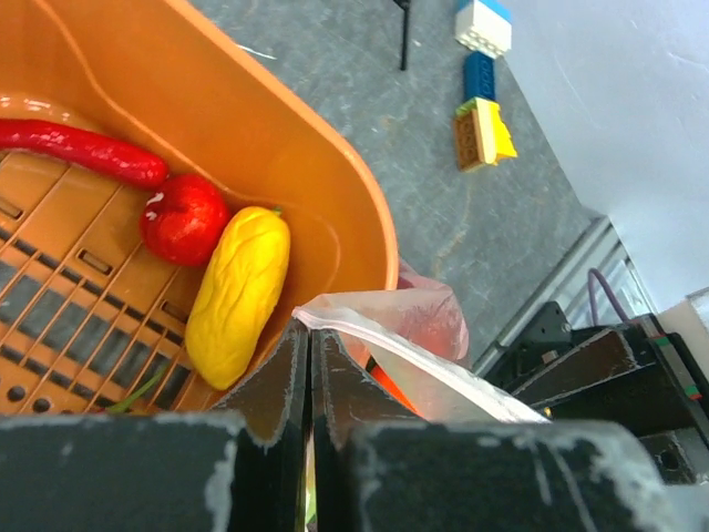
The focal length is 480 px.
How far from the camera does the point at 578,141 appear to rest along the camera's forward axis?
27.23 inches

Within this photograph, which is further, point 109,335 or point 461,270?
point 461,270

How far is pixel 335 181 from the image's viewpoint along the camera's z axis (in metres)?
0.273

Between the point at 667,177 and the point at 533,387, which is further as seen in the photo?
the point at 667,177

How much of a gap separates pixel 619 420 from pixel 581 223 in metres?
0.501

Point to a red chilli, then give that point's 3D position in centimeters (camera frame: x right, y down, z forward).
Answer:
(16,139), at (-20.7, -7.8, 27.5)

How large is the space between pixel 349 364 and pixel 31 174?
29.4cm

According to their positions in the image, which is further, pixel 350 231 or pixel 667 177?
pixel 667 177

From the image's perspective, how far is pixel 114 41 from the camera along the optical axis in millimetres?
241

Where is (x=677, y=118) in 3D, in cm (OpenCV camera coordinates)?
(38.7, -17.8, 60.5)

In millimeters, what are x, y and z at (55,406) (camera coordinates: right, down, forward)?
(-186, 87, 282)

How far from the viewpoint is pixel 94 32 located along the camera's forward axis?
0.240m

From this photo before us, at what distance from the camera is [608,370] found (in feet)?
0.771

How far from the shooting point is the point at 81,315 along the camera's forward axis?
29.8 centimetres

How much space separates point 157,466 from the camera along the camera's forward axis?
0.104 feet

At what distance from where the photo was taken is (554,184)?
67.1 centimetres

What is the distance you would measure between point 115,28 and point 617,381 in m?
0.306

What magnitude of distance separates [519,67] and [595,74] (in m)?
0.100

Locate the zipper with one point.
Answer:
(424, 359)
